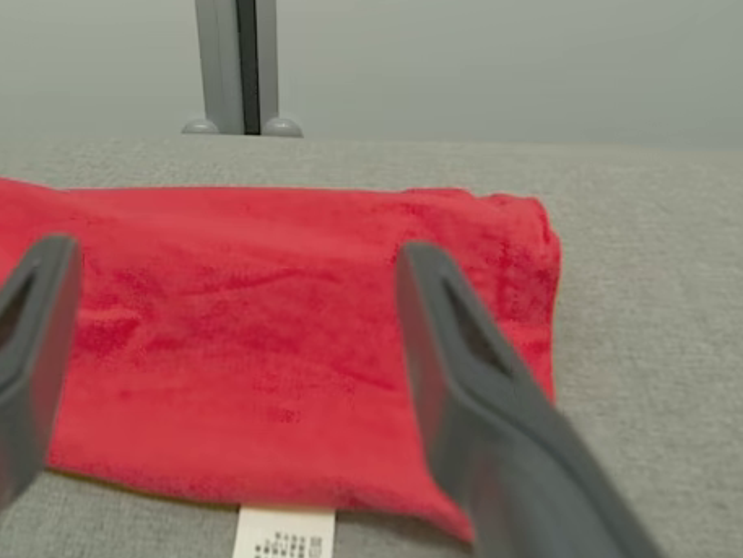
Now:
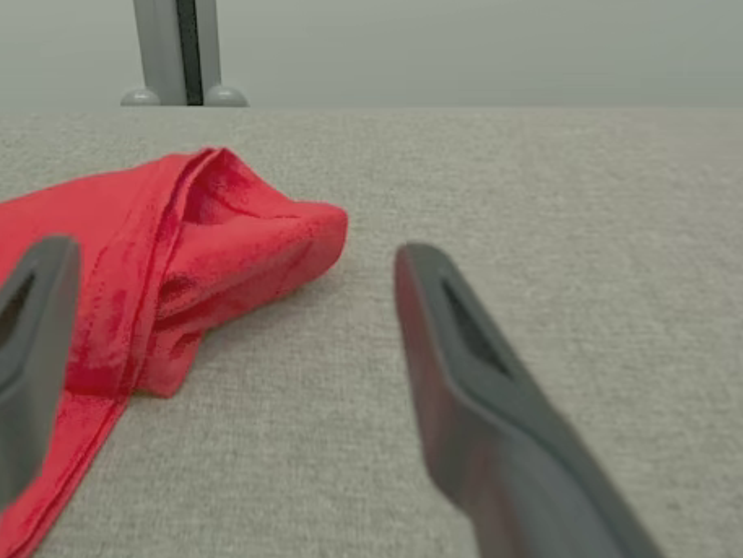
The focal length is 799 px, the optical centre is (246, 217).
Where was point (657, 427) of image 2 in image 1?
[706, 436]
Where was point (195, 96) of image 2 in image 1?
[253, 127]
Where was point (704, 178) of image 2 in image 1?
out of view
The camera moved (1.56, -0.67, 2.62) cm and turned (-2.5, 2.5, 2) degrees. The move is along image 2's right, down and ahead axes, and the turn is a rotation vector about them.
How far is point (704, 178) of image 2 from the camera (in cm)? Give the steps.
Match in image 1: out of view, so can't triangulate
Estimated depth ≈ 32.4 cm
